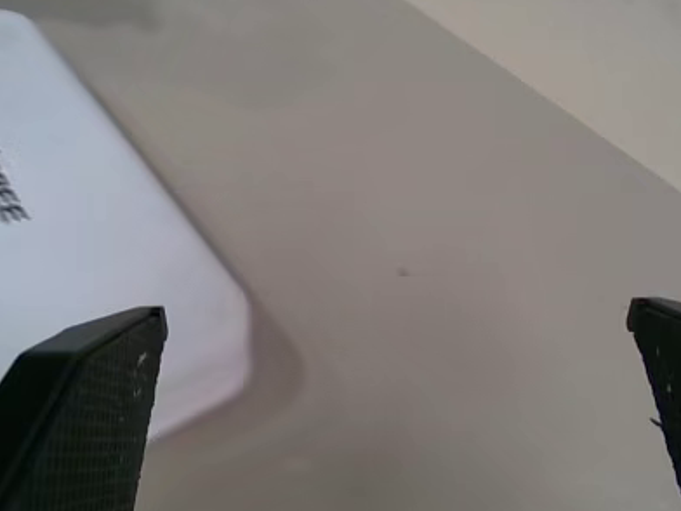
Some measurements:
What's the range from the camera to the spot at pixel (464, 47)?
0.360 m
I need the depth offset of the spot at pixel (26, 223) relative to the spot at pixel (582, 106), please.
-0.099 m
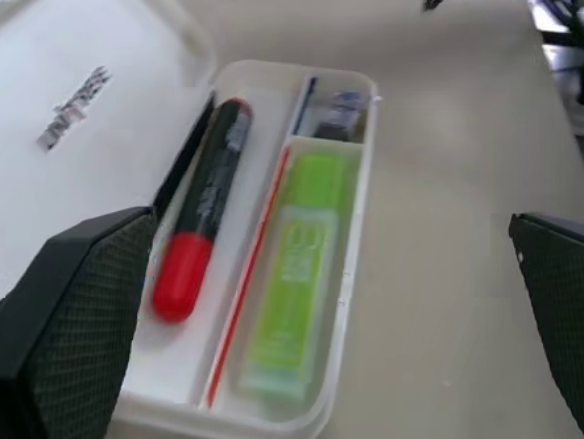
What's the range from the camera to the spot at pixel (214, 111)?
0.266 m
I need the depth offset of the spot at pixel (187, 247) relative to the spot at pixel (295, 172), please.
-0.034 m
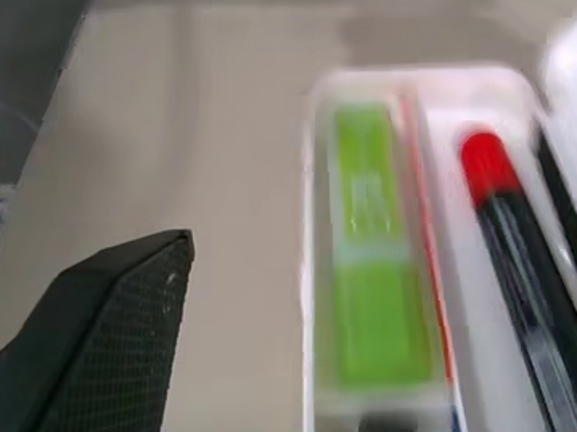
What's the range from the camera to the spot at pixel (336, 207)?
0.217 m
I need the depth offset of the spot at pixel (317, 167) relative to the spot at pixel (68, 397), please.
0.181 m
